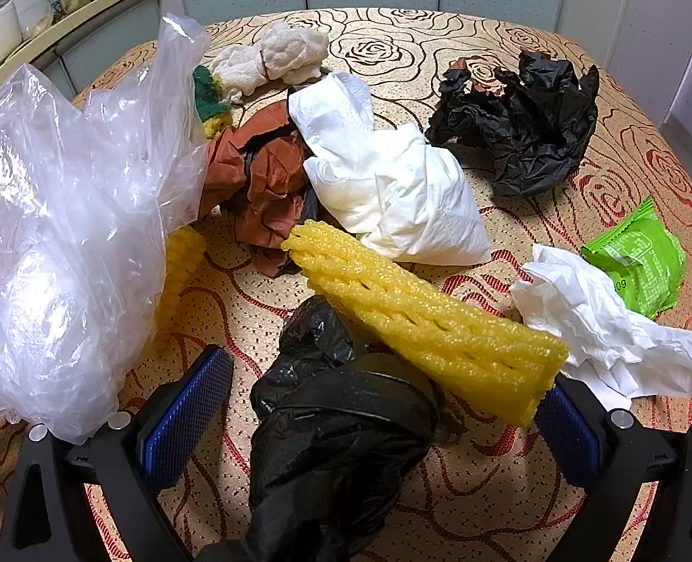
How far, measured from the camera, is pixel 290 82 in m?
0.200

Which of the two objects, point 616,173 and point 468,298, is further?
point 616,173

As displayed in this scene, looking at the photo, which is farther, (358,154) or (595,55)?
(595,55)

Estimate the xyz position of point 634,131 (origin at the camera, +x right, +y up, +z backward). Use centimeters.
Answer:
(21.9, 11.0, -17.4)

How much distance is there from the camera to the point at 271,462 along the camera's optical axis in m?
0.067

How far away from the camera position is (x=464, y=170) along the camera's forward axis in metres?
0.155

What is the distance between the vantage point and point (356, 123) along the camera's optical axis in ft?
0.374

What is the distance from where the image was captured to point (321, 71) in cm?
21.9

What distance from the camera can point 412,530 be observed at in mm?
87

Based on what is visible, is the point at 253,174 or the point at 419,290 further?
the point at 253,174

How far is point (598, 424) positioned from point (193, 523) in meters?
0.121

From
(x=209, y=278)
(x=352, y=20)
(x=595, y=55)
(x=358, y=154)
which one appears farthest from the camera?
(x=595, y=55)

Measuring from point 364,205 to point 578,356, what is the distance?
0.090 metres

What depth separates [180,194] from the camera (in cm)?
9.0

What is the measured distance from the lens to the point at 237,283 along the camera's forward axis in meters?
0.130

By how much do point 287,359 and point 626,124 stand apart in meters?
0.284

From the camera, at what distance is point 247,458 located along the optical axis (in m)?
0.095

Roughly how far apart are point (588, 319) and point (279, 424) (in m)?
0.093

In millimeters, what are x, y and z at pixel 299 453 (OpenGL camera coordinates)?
(-10, -37, -66)

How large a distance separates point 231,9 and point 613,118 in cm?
97.0

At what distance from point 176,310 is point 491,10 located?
1.042 meters

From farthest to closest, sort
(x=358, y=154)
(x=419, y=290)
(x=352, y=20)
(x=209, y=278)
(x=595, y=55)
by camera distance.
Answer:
1. (x=595, y=55)
2. (x=352, y=20)
3. (x=209, y=278)
4. (x=358, y=154)
5. (x=419, y=290)

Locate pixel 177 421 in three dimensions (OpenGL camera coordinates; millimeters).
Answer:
(-44, -37, -76)
